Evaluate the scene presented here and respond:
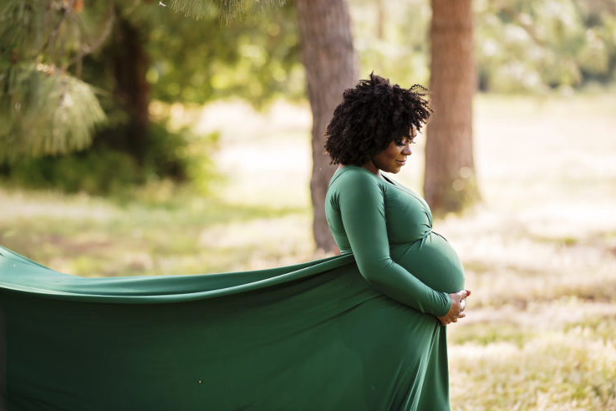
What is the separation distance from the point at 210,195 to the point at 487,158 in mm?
10778

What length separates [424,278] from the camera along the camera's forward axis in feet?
10.1

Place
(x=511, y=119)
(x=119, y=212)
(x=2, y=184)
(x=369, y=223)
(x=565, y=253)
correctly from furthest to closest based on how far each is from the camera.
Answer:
(x=511, y=119), (x=2, y=184), (x=119, y=212), (x=565, y=253), (x=369, y=223)

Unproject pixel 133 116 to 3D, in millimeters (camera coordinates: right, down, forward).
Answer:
(-4555, -2321, 17640)

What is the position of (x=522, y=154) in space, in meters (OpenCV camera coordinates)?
(7.61, -1.79, 24.04)

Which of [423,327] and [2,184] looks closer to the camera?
[423,327]

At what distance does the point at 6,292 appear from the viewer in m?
3.39

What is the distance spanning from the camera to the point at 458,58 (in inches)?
440

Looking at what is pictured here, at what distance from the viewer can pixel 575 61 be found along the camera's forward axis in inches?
604

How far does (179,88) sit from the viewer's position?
18811 mm

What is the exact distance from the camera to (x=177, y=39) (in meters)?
15.2

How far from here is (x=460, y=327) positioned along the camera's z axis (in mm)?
6032

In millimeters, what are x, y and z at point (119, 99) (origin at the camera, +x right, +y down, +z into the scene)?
(-4413, -2481, 15874)

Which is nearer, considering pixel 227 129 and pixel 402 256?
pixel 402 256

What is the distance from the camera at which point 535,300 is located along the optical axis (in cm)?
666

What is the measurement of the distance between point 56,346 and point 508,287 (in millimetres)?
4954

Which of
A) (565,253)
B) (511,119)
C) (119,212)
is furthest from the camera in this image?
(511,119)

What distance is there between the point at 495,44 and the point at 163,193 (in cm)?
850

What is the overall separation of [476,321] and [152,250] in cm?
601

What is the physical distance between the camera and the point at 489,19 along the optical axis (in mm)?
14987

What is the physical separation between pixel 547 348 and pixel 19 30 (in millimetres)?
4707

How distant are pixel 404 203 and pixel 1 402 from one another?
222 cm
